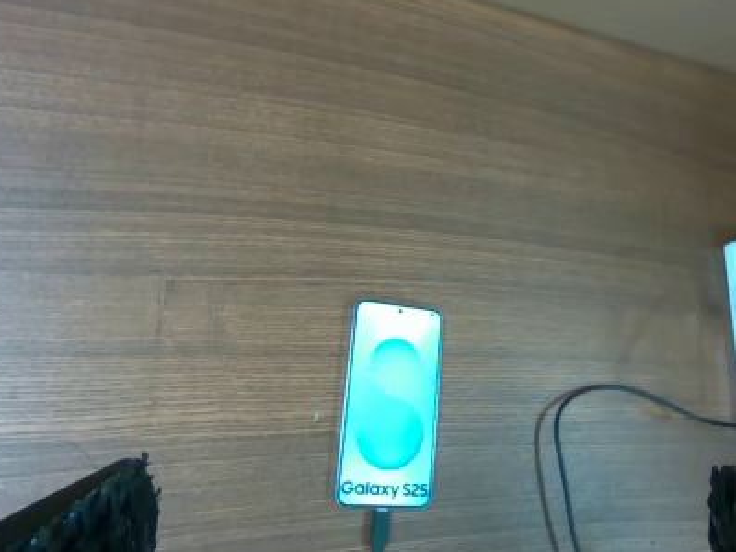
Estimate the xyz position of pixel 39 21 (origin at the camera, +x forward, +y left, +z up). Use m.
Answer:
(0.434, 0.220, 0.172)

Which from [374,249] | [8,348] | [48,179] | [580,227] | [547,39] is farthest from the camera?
[547,39]

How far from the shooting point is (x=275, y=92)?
18.61 inches

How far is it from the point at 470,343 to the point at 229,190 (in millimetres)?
216

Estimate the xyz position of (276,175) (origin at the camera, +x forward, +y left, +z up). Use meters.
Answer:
(0.459, 0.066, 0.075)

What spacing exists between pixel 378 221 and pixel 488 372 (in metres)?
0.15

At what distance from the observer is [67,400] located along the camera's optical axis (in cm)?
38.5

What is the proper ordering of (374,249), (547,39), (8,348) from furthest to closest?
1. (547,39)
2. (374,249)
3. (8,348)

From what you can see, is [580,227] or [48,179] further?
[580,227]

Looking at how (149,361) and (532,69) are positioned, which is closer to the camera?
(149,361)

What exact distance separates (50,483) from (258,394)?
0.418ft

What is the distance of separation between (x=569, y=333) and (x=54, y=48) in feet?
1.45

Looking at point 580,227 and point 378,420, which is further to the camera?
point 580,227

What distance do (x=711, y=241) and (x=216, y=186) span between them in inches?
19.15

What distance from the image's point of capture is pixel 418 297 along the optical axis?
470mm

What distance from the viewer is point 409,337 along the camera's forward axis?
0.45 m

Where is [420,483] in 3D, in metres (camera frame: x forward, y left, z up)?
(0.428, -0.039, -0.150)

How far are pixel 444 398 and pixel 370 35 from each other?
0.31 m

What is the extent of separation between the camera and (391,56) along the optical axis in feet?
1.68

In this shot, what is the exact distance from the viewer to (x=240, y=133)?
1.501 feet

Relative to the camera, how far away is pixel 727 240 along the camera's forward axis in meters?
0.59

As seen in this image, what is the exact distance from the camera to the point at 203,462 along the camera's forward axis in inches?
15.68

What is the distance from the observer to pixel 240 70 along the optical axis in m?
0.47
